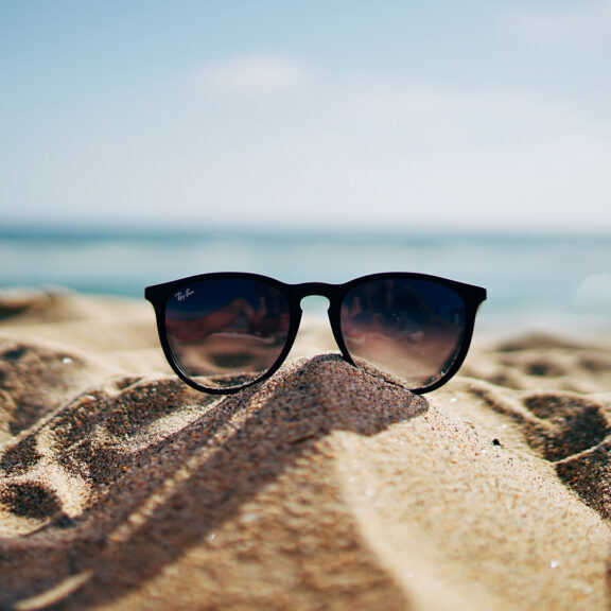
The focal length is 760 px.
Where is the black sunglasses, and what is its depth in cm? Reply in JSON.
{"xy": [268, 326], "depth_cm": 32.9}
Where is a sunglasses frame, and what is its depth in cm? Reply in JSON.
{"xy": [294, 313], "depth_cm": 32.6}
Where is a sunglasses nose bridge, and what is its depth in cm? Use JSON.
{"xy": [313, 290], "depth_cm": 32.3}
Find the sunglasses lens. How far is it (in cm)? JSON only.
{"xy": [404, 328], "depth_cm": 33.3}
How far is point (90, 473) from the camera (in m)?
0.30
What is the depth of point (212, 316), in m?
0.33
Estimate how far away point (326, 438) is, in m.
0.26
